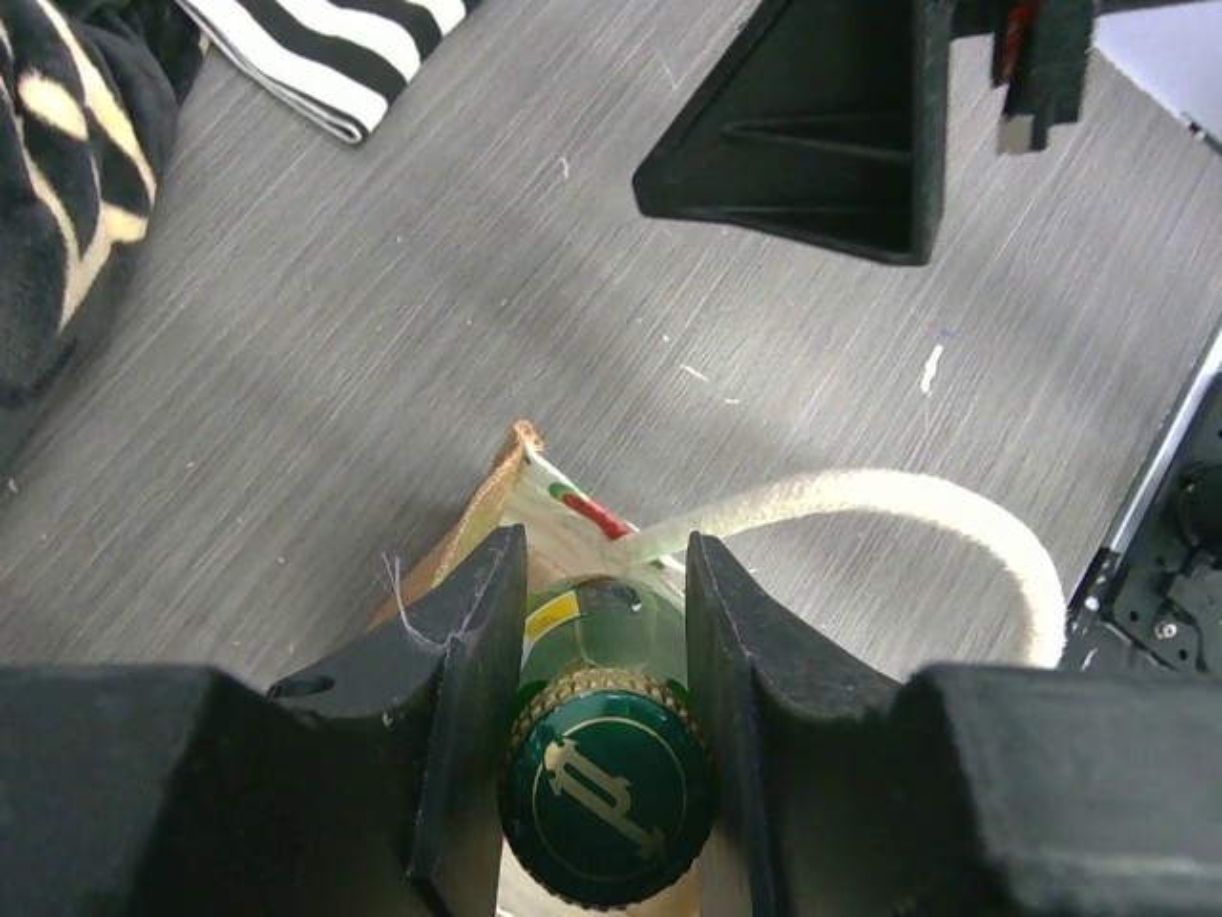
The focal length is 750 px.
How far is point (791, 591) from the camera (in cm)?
41.3
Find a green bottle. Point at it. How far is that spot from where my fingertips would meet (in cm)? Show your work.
Where the fingertips would meet: at (599, 547), depth ≈ 14.9 cm
Green bottle: at (608, 772), depth ≈ 9.3 cm
Ahead = object depth − fingertip depth = 9.3 − 14.9 = -5.6 cm
Right of the fingertips ≈ 0.2 cm
Down from the fingertips ≈ 2.2 cm
Straight-line distance = √(ahead² + right² + down²) = √((-5.6)² + 0.2² + 2.2²) = 6.0 cm
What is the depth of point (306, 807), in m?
0.049
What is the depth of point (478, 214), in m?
0.407
